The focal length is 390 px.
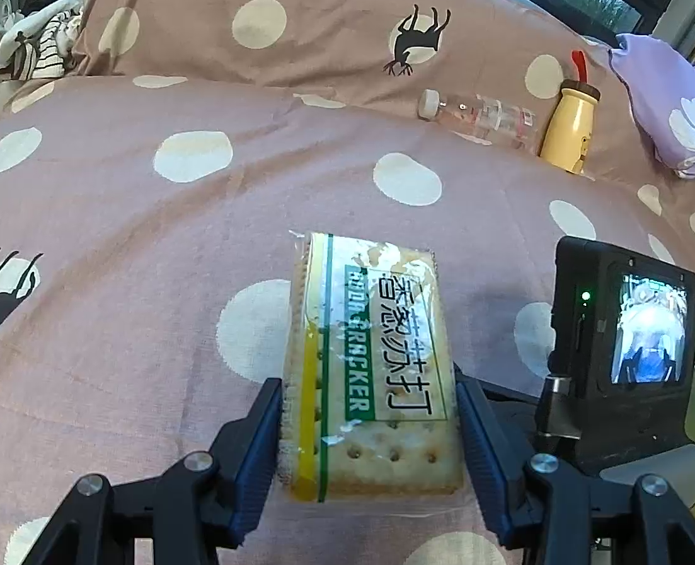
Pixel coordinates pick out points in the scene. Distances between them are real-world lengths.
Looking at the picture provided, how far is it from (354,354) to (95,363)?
156 mm

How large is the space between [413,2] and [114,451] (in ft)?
1.762

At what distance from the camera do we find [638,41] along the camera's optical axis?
16.54 inches

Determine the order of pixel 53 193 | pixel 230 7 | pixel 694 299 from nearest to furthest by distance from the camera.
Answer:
pixel 694 299 < pixel 53 193 < pixel 230 7

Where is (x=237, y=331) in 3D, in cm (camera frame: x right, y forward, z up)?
(-6.4, 21.5, -2.8)

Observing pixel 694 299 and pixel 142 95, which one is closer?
pixel 694 299

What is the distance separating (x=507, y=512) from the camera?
6.3cm

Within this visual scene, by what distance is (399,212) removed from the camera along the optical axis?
31.2 centimetres

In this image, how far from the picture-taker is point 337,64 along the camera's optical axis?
43.6cm

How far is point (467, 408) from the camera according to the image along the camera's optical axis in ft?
0.328

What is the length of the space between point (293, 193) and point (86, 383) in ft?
0.662

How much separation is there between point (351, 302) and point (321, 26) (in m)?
0.426

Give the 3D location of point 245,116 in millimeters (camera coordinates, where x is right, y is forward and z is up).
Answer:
(-102, 347, 162)

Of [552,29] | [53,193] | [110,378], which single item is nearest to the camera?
[110,378]

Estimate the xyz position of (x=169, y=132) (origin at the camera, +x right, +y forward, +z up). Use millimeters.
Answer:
(-164, 307, 136)

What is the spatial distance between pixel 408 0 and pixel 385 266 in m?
0.436

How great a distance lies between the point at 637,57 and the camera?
16.27 inches

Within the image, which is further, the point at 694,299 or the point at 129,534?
the point at 694,299

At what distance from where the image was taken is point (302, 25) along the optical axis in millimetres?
400

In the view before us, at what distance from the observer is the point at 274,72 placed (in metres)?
0.436

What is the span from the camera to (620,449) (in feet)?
0.355

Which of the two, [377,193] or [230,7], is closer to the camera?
[377,193]
